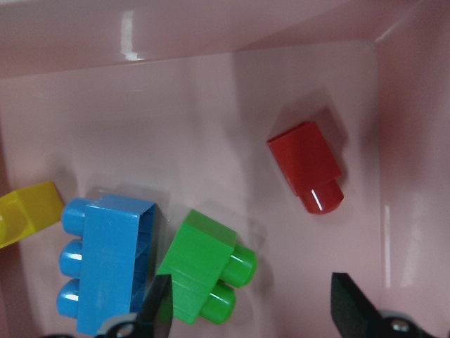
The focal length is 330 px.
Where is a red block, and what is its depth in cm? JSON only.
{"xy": [300, 151], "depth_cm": 21.1}
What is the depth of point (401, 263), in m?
0.211
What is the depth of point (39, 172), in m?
0.252
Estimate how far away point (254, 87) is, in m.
0.226
